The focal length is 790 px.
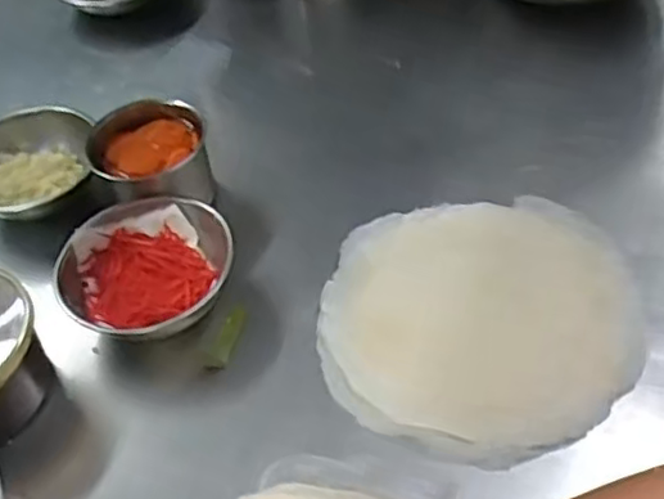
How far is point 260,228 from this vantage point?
808 mm

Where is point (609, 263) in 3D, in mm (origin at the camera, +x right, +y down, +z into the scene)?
(256, 12, 726)

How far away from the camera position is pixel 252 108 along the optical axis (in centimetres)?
93.3

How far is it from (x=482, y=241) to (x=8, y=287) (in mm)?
426

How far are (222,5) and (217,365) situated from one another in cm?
58.8

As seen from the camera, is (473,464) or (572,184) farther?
(572,184)

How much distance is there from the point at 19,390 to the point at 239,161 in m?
0.33

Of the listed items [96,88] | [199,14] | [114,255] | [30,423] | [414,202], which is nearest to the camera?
[30,423]

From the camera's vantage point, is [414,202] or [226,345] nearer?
[226,345]

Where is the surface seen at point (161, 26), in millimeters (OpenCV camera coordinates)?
(-231, -301, 1061)

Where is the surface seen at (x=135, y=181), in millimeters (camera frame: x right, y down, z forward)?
(-189, -65, 754)

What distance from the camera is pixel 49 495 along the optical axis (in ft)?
2.09

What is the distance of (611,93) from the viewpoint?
87.9 cm

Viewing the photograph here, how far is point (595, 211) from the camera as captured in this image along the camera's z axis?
76.2 cm

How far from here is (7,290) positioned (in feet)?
2.17

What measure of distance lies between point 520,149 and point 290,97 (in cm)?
29.6

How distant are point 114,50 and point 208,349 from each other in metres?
0.51

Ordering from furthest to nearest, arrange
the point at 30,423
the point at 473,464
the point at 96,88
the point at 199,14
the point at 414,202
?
the point at 199,14, the point at 96,88, the point at 414,202, the point at 30,423, the point at 473,464

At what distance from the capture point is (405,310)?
699mm

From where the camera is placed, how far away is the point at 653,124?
0.84 m

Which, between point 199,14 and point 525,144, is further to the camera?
point 199,14

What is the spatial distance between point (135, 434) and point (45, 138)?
0.36 metres

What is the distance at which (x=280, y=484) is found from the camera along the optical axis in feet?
1.87
